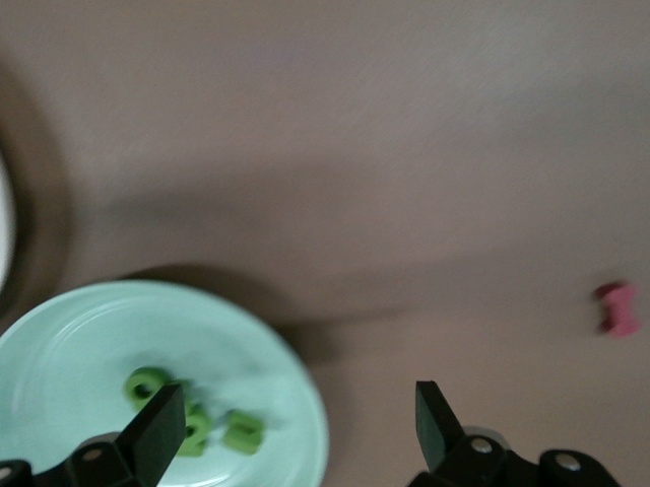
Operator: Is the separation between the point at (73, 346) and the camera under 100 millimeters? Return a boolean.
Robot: False
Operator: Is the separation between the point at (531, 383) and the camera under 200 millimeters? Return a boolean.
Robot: False
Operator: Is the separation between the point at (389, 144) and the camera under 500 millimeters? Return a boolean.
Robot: True
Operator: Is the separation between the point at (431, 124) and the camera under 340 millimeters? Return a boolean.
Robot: True
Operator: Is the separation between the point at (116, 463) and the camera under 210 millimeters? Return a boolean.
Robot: True
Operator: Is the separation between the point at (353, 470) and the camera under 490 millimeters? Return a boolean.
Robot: True
